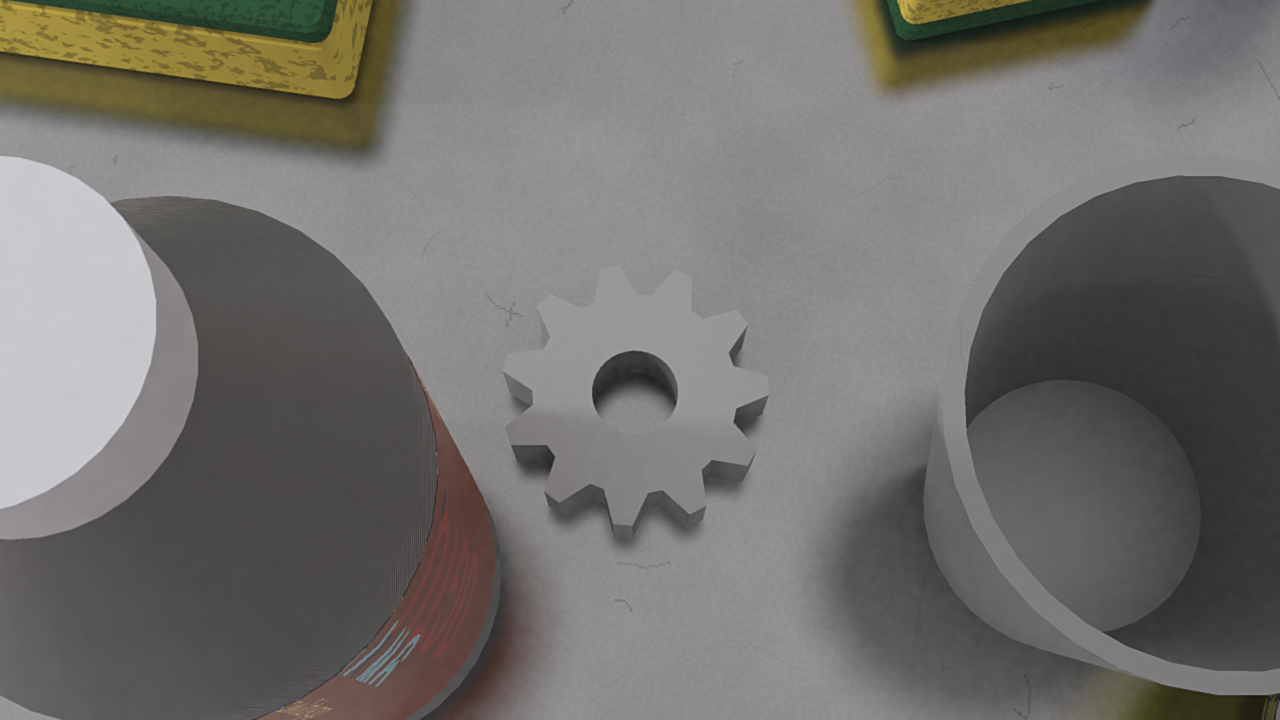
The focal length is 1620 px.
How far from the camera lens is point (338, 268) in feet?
0.60

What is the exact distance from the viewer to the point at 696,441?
0.28 m

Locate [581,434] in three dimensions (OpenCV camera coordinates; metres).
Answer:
(-0.010, 0.013, 0.280)

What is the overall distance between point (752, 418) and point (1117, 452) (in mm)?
66

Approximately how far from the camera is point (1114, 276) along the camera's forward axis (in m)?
0.26

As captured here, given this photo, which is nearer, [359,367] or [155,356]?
[155,356]

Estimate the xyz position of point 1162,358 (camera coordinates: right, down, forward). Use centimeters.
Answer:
(8.9, 0.0, 27.8)

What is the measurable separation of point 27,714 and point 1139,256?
7.95 inches

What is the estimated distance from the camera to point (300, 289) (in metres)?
0.17

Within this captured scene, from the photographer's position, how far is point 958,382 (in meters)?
0.22

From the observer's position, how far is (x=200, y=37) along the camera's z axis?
292mm

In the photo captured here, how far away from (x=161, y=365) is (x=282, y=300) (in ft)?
0.11

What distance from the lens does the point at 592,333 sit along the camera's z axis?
28.5cm

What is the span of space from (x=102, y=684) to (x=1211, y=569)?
18.9 cm

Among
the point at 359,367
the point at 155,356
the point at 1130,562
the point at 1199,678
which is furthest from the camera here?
the point at 1130,562

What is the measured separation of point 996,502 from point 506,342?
93 mm

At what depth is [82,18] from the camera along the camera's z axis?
0.956 feet

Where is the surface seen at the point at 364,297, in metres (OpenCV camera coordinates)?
(-0.031, -0.007, 0.182)

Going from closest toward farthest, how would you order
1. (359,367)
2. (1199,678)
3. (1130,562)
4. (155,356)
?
1. (155,356)
2. (359,367)
3. (1199,678)
4. (1130,562)

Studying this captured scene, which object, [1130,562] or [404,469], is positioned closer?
[404,469]

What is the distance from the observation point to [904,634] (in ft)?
0.94

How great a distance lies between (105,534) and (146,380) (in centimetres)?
2.4
